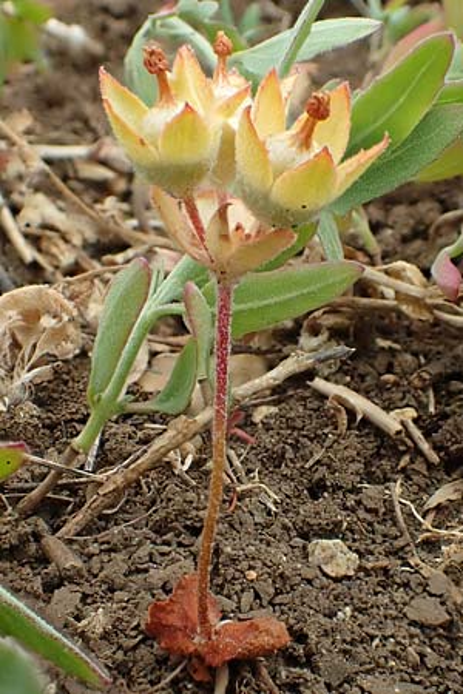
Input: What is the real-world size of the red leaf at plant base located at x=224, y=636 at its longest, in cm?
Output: 1.5 cm
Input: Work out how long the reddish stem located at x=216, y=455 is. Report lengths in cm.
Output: 3.6 cm
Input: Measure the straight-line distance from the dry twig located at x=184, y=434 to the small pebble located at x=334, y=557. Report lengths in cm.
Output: 2.2 cm
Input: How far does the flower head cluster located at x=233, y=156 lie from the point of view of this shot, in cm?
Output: 17.8 cm
